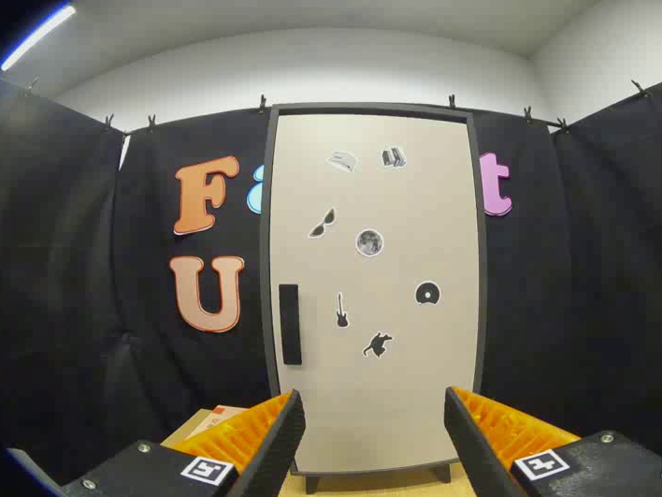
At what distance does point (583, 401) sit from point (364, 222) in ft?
3.775

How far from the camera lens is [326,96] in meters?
1.169

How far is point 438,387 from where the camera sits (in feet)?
1.459

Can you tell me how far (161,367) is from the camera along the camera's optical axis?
99.3cm

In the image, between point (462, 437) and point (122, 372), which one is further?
point (122, 372)

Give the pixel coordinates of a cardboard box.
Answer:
(210, 419)

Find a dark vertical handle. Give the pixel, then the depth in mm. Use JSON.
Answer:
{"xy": [290, 324], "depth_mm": 450}

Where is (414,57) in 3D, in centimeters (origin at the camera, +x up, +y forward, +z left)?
(110.4, 120.4, -37.1)

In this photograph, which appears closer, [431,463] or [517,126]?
[431,463]

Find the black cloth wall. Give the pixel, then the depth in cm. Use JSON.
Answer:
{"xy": [605, 292], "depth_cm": 73.7}

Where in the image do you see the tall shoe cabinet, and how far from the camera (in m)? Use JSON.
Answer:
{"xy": [376, 292], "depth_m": 0.456}

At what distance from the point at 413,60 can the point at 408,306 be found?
141.8 centimetres

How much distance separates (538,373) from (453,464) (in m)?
0.714

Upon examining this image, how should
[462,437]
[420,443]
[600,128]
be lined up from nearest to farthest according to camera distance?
[462,437] < [420,443] < [600,128]

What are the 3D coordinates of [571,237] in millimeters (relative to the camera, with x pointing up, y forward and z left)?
(68, 923, -926)

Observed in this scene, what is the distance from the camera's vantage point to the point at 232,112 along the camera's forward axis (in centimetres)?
106.3

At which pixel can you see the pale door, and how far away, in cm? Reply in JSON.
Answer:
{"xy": [409, 386], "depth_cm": 44.6}

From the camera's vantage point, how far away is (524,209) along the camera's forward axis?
3.416 feet

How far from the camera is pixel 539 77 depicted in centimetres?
113.5

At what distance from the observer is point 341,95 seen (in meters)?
1.170

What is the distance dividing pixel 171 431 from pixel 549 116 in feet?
8.019

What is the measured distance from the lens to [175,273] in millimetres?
1025
